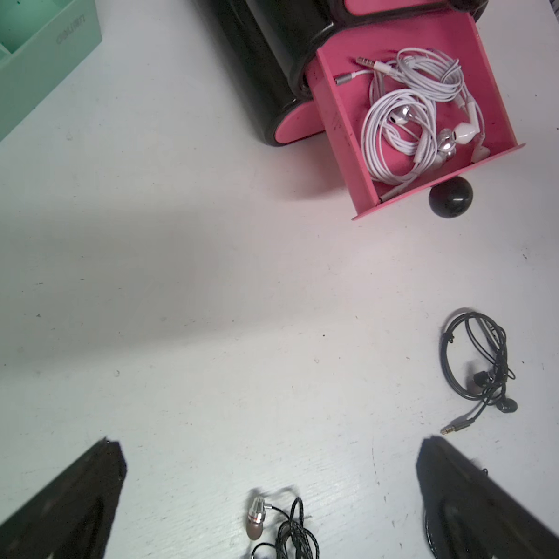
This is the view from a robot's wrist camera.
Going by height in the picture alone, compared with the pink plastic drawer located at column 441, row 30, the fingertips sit lower.
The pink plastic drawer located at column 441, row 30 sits 34 cm from the gripper's fingertips.
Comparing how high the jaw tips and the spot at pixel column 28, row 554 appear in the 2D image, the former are higher.
